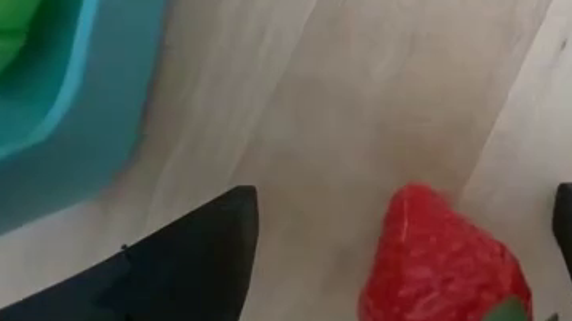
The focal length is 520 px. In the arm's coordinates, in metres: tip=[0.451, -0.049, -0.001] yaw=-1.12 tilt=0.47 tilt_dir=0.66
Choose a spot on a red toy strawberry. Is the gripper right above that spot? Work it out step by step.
Red toy strawberry: at (444, 301)
Where the gripper would land: (407, 206)
Error right in the picture ≈ 0.007 m
Error up in the picture ≈ -0.013 m
Picture right, in the arm's axes = (cos(yaw), sin(yaw)) = (cos(-1.12), sin(-1.12)) = (0.436, -0.900)
Picture up, in the arm's axes = (-sin(yaw), cos(yaw)) = (0.900, 0.436)
Move = error right · picture right + error up · picture up = 0.007 · (0.436, -0.900) + (-0.013) · (0.900, 0.436) = (-0.009, -0.012) m
Target = tip + move = (0.451, -0.049) + (-0.009, -0.012) = (0.442, -0.061) m
Distance to move = √((-0.009)² + (-0.012)²) = 0.015 m
Lined up (within 0.02 m)? 0.015 < 0.02, so yes
